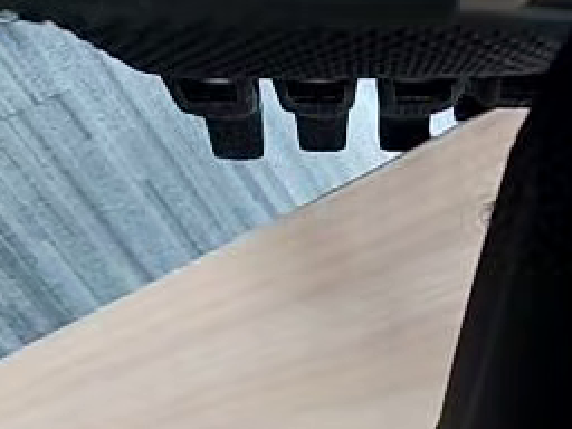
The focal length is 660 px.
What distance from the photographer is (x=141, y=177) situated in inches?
37.57

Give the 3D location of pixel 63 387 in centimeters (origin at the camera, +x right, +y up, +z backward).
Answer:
(-9.4, -7.4, -28.6)

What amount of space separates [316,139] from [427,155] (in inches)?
1.74

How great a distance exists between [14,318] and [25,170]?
18.0 cm

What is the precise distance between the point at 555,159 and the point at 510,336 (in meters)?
0.015

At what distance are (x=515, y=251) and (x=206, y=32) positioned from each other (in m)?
0.038

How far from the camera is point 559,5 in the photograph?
2.13 inches

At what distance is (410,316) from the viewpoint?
197mm

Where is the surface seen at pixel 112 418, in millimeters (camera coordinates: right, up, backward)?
(-71, -85, -277)

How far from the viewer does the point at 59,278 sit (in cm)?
81.1

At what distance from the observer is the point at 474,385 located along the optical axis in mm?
58

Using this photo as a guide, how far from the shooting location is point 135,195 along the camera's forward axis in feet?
3.066

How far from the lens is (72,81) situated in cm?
92.9

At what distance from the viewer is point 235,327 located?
0.758ft

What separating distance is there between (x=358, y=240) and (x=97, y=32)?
13.6cm

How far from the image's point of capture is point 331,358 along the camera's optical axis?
21.5 centimetres

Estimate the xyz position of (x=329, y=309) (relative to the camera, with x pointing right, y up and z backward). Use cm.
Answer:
(1.4, -3.0, -21.1)

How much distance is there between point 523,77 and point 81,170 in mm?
853
